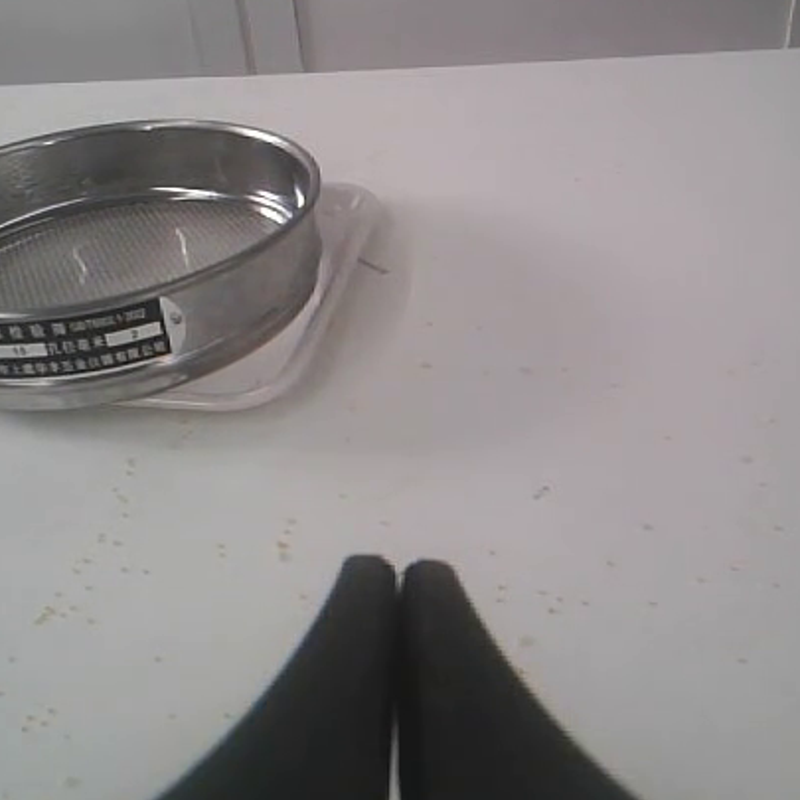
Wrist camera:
Measured sideways from the fingers, the position of the white tray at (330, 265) is 0.03 m left.
The side-to-side move that centers the gripper on the steel sieve is 0.12 m left.
The steel sieve lies ahead of the gripper tips, along the gripper axis, by 0.25 m.
The picture puts the white tray at a depth of 0.48 m.
